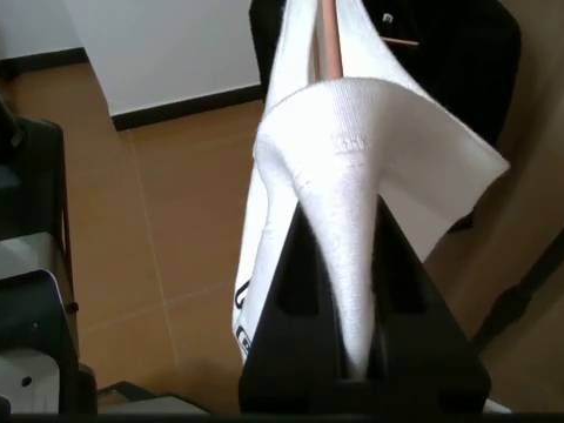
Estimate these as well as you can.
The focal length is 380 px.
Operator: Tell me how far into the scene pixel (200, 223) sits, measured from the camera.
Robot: Approximately 144.8 cm.
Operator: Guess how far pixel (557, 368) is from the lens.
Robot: 73.1 cm from the camera.
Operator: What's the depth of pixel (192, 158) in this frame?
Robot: It's roughly 166.0 cm from the lens.
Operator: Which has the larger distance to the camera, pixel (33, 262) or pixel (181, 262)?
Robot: Pixel (181, 262) is the more distant one.
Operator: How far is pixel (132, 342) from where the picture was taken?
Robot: The depth is 117.3 cm.
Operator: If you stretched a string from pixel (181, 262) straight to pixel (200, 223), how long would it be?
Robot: Estimated: 17.3 cm.
